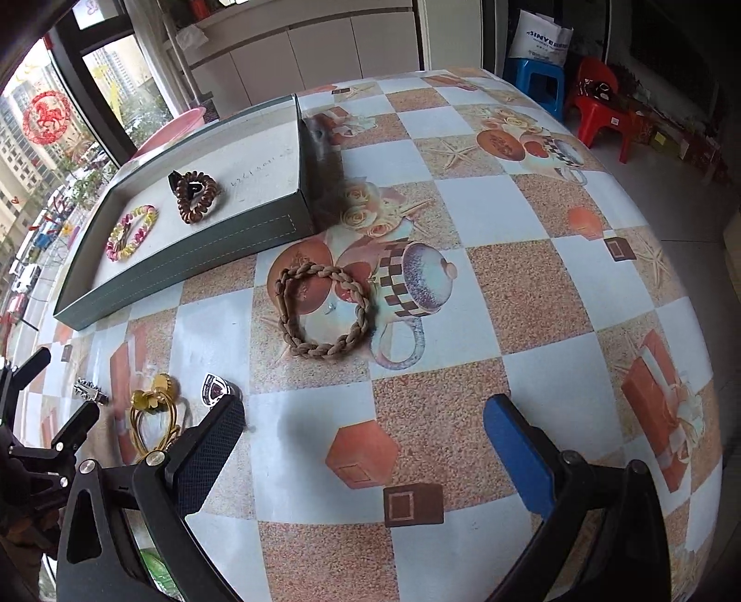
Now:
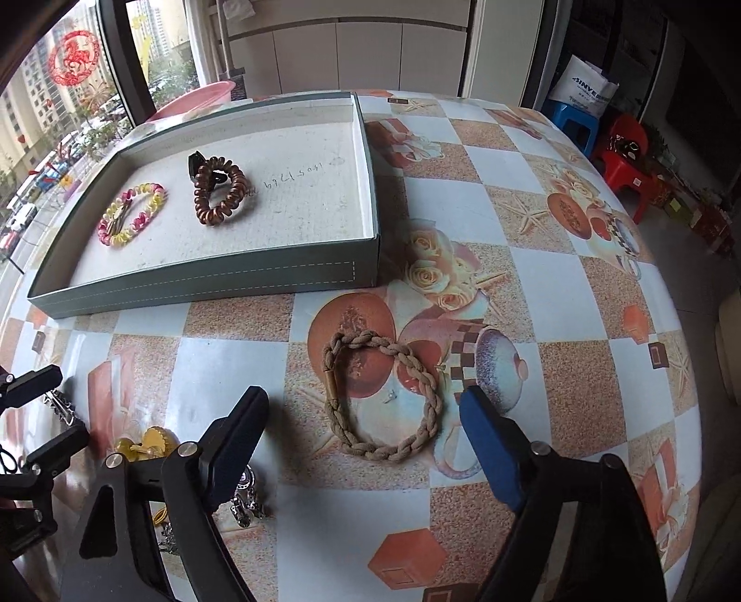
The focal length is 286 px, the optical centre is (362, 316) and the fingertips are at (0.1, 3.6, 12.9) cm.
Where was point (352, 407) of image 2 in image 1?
[300, 322]
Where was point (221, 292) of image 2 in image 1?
[203, 265]
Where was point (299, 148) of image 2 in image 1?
[257, 150]
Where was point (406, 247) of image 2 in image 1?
[341, 200]
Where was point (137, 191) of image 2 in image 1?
[133, 215]
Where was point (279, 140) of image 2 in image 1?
[241, 148]
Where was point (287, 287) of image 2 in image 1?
[250, 248]
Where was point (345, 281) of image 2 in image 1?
[289, 233]
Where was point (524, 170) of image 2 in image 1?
[454, 119]
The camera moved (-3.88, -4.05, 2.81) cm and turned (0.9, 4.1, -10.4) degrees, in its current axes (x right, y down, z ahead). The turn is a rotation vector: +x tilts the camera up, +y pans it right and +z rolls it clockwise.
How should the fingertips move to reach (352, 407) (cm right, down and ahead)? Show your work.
Match in image 1: (300, 322)
Lens distortion: small
Corrected for the turn = (300, 322) rotated by (-0.9, -4.1, 10.4) degrees = (278, 313)
Parallax in y = 313 - 407 = -94 px
Pixels from centre = 313 - 316 = -3 px
Depth = (focal length * move down - pixels from centre * move ahead) / parallax = (286 * (-4.05) - (-3) * 2.81) / (-94) = (-1158.3 - (-8.43)) / (-94) = -1149.87 / (-94) = 12.2 cm
Right of the camera: about -0.5 cm
Down from the camera: about 4.1 cm
Offset = (right, down, depth) - fingertips = (-0.5, 4.1, 12.2) - (0.1, 3.6, 12.9) = (-0.6, 0.5, -0.7) cm
If I closed now, would that point be between the fingertips? yes
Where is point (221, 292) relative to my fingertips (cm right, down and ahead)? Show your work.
Match in image 1: (203, 265)
Lens distortion: too large to triangulate
Depth by eye: about 13.7 cm
Right of the camera: about -7.5 cm
Down from the camera: about -1.3 cm
Offset = (right, down, depth) - fingertips = (-7.5, -1.3, 13.7) - (0.1, 3.6, 12.9) = (-7.6, -4.9, 0.8) cm
If I closed now, would that point be between the fingertips? no
